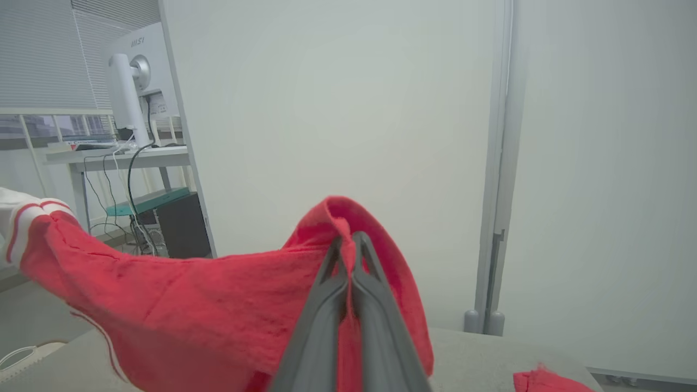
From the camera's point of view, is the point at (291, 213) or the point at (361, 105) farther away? The point at (291, 213)
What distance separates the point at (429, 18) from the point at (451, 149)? 30.3 cm
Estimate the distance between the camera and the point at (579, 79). 55.3 cm
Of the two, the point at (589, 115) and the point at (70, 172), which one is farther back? The point at (70, 172)
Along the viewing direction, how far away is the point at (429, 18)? 60.5 cm
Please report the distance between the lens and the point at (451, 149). 67.6 cm
